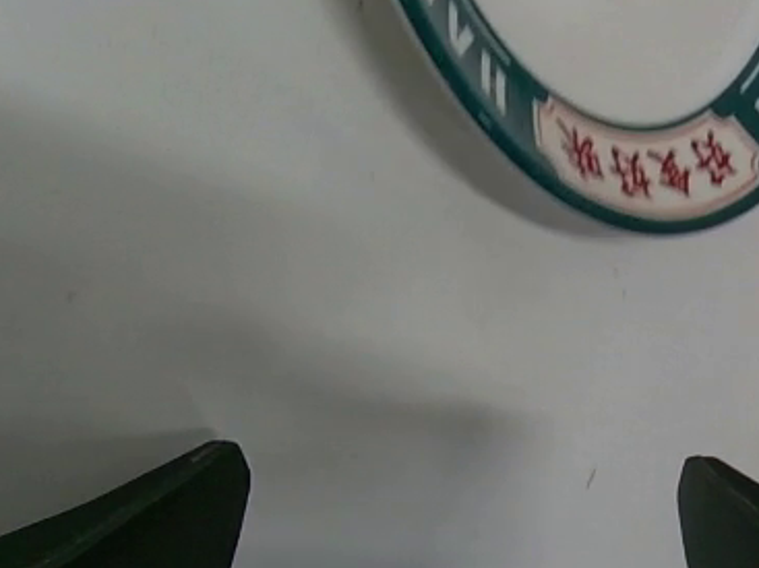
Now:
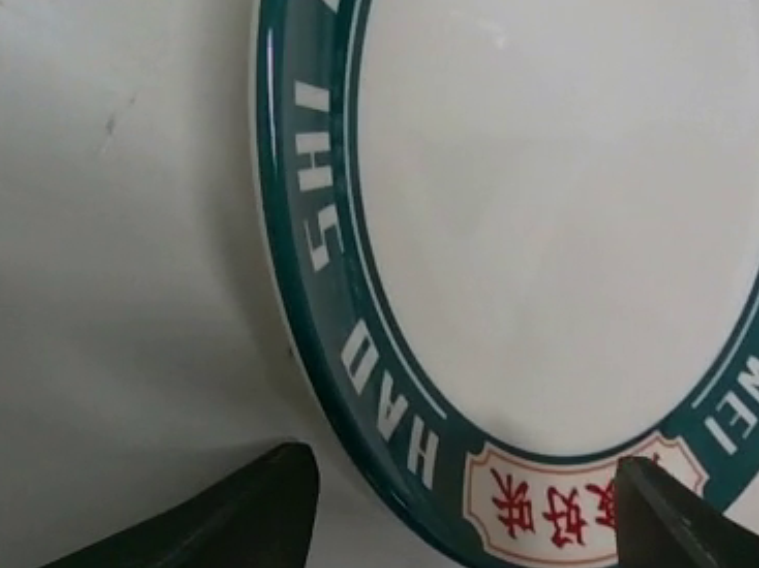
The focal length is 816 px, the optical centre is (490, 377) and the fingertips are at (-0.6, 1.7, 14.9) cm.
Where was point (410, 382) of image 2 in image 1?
[473, 19]
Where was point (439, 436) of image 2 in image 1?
[506, 75]
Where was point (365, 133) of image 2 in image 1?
out of view
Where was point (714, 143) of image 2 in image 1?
out of view
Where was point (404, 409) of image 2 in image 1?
[471, 39]
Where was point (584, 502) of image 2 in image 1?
[647, 165]
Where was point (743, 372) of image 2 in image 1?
out of view
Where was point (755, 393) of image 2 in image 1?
out of view
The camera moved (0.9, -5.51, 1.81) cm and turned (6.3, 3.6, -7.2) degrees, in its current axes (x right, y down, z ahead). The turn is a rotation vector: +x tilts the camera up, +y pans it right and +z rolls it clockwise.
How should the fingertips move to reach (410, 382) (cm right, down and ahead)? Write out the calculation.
In image 1: (473, 19)
Lens distortion: small
Without the rotation = (473, 19) rotated by (-6.3, -3.6, 7.2) degrees = (461, 118)
Disparity in y = 118 - 382 = -264 px
Pixels from centre = 118 - 377 = -259 px
Depth = (focal length * move down - pixels from centre * move ahead) / disparity = (816 * (-5.51) - (-259) * 1.81) / (-264) = (-4496.16 - (-468.79)) / (-264) = -4027.37 / (-264) = 15.3 cm
Right of the camera = (x - centre x) * depth / focal length = (410 - 490) * 15.3 / 816 = -1.5 cm
Down from the camera = (y - centre y) * depth / focal length = (382 - 377) * 15.3 / 816 = 0.1 cm
From the fingertips = (right, down, depth) - fingertips = (-1.5, 0.1, 15.3) - (-0.6, 1.7, 14.9) = (-0.9, -1.6, 0.4) cm
Between the fingers? maybe
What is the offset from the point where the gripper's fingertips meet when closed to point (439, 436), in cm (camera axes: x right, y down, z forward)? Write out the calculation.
In image 1: (506, 75)
Lens distortion: small
Without the rotation = (506, 75) rotated by (-6.3, -3.6, 7.2) degrees = (486, 174)
Disparity in y = 174 - 436 = -262 px
Pixels from centre = 174 - 377 = -203 px
Depth = (focal length * move down - pixels from centre * move ahead) / disparity = (816 * (-5.51) - (-203) * 1.81) / (-262) = (-4496.16 - (-367.43)) / (-262) = -4128.73 / (-262) = 15.8 cm
Right of the camera = (x - centre x) * depth / focal length = (439 - 490) * 15.8 / 816 = -1.0 cm
Down from the camera = (y - centre y) * depth / focal length = (436 - 377) * 15.8 / 816 = 1.1 cm
From the fingertips = (right, down, depth) - fingertips = (-1.0, 1.1, 15.8) - (-0.6, 1.7, 14.9) = (-0.4, -0.6, 0.9) cm
Between the fingers? maybe
